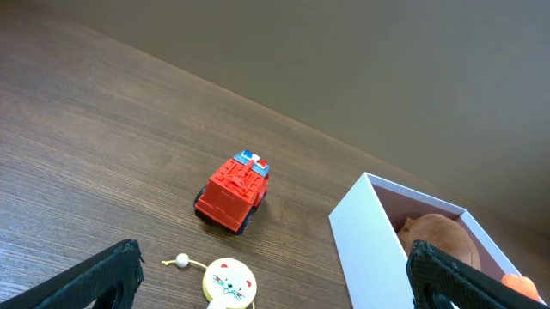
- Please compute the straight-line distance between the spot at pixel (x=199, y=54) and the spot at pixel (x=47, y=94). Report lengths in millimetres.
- 285 mm.
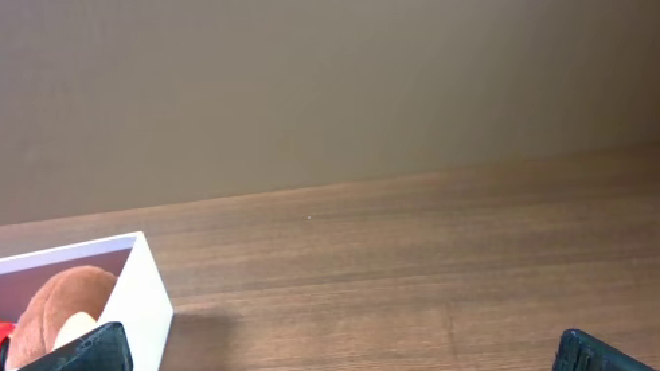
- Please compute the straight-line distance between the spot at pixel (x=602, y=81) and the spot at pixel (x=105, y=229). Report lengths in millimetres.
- 710 mm.
